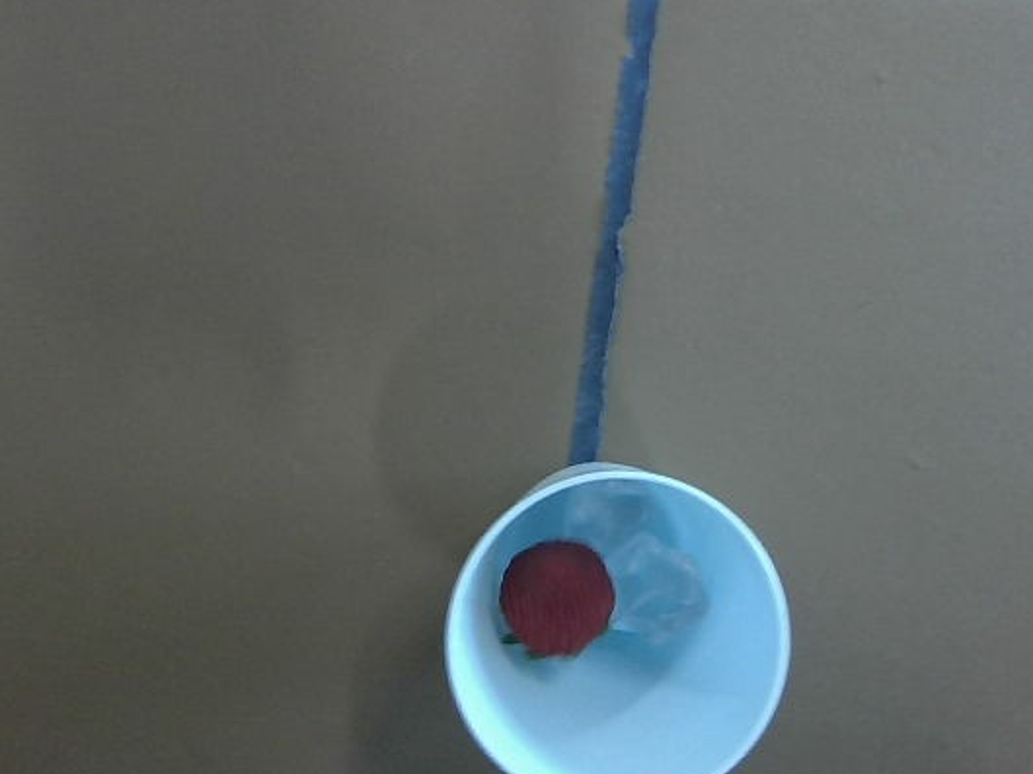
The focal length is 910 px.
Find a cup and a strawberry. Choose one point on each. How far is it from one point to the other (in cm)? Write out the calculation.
Cup: pixel (640, 712), depth: about 24.5 cm
Strawberry: pixel (558, 595), depth: about 26.2 cm
Difference in the image plane: about 3.5 cm
Depth difference = 26.2 - 24.5 = 1.7 cm
Distance = sqrt(difference in the image plane^2 + depth difference^2) = sqrt(3.5^2 + 1.7^2) = 3.9 cm
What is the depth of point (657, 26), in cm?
28.9
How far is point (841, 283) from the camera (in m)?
0.29
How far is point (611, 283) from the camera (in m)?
0.29
